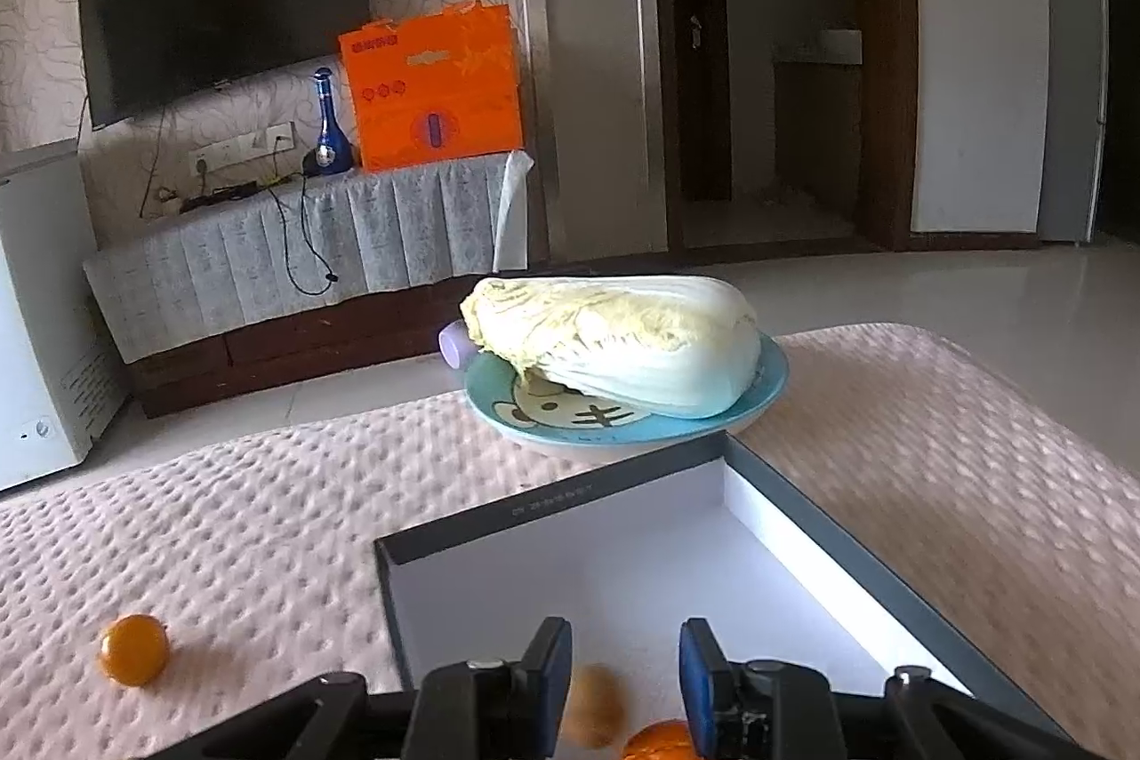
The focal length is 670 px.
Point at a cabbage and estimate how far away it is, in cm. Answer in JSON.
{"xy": [670, 345], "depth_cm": 36.4}
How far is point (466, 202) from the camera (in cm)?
148.5
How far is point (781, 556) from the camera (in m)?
0.299
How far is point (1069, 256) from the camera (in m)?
2.566
